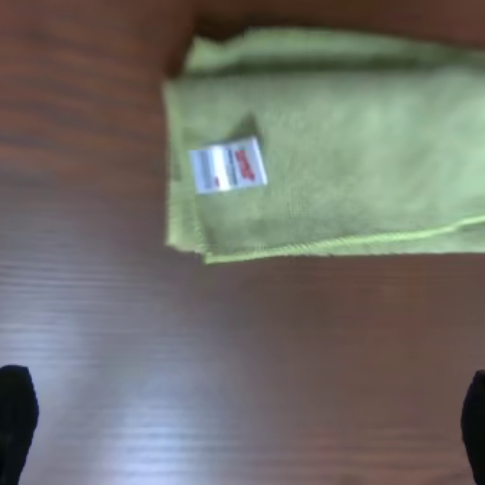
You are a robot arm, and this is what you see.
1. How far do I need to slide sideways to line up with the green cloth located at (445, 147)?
I'd say 11.0 cm to the right.
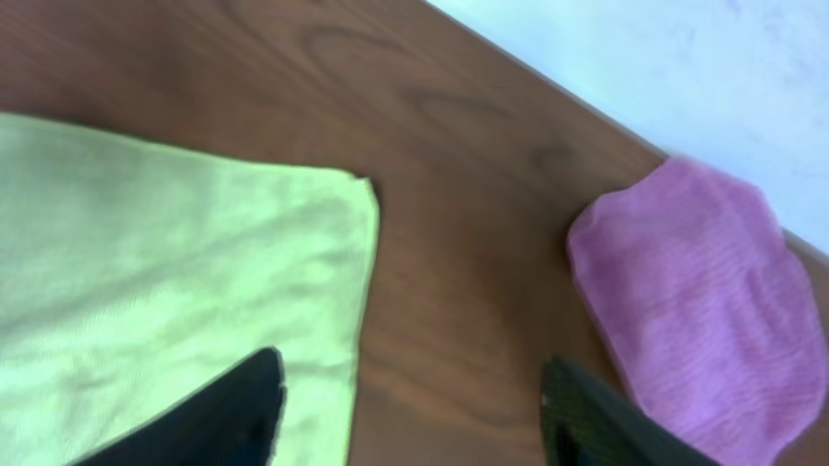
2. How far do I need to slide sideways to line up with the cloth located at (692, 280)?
I'd say 24.4 cm to the right.
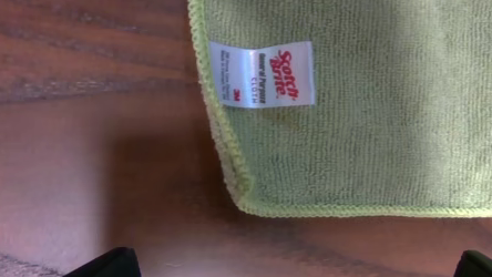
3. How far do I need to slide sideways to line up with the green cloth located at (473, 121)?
I'd say 7.7 cm to the right.
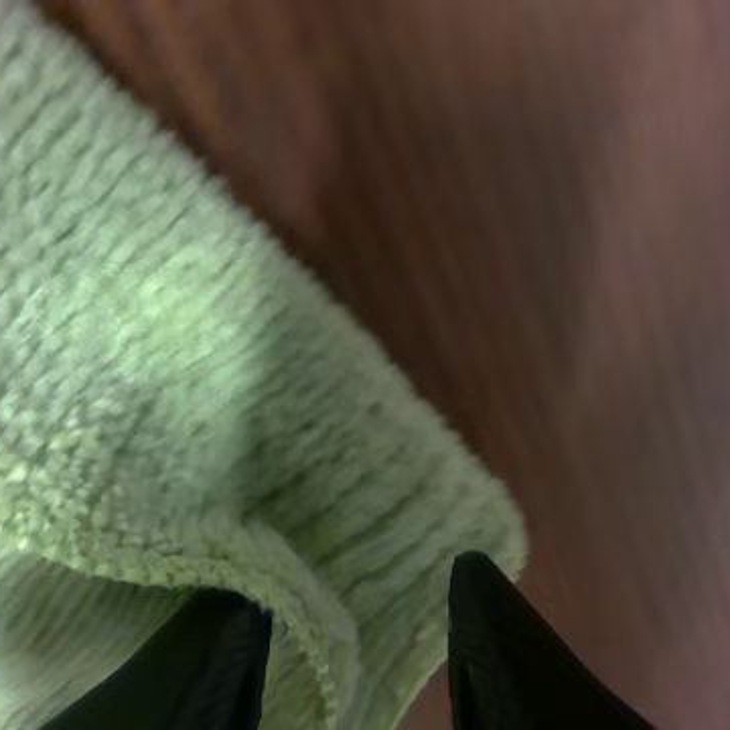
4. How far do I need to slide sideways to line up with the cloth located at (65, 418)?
I'd say 3.7 cm to the left.
